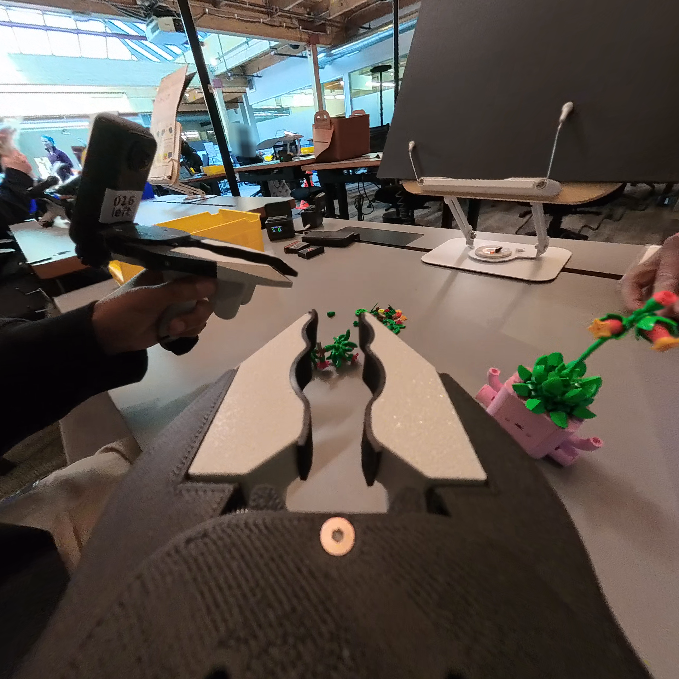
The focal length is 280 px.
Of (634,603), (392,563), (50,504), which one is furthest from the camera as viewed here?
(50,504)

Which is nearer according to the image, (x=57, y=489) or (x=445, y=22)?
(x=57, y=489)

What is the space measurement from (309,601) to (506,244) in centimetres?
67.9

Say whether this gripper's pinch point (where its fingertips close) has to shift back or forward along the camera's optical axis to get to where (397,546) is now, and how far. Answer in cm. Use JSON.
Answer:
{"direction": "back", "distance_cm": 10.4}

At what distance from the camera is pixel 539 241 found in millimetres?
473

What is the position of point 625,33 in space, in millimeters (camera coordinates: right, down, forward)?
(304, -326, 304)

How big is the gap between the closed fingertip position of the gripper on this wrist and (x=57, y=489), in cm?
39.6

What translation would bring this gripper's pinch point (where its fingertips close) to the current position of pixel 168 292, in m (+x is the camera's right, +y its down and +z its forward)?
(-0.150, -0.027, 0.098)

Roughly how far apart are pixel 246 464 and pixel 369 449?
3.0cm

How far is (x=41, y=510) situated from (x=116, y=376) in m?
0.167

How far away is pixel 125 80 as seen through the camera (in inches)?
185.38

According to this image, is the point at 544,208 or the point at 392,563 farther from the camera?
the point at 544,208

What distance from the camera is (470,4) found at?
42.6cm

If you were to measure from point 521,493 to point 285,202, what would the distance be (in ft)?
2.893

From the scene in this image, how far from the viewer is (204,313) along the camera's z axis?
280 mm

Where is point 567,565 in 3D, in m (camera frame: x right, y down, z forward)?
(0.040, 0.040, 0.050)

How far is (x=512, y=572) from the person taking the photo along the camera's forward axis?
0.046 meters

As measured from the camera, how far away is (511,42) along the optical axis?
1.268 ft

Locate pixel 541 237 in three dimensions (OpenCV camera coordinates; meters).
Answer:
(0.329, -0.166, 0.463)

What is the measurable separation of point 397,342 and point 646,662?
0.192 meters

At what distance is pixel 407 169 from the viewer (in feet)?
1.703

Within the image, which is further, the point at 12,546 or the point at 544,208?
the point at 544,208

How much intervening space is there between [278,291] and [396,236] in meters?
0.369

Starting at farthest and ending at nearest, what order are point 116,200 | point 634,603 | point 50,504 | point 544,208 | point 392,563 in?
point 544,208 > point 50,504 > point 116,200 > point 634,603 > point 392,563

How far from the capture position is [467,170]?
438mm

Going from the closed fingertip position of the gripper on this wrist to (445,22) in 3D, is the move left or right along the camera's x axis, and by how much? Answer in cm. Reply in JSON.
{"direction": "right", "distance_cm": 16.9}

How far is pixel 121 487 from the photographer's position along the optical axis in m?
0.061
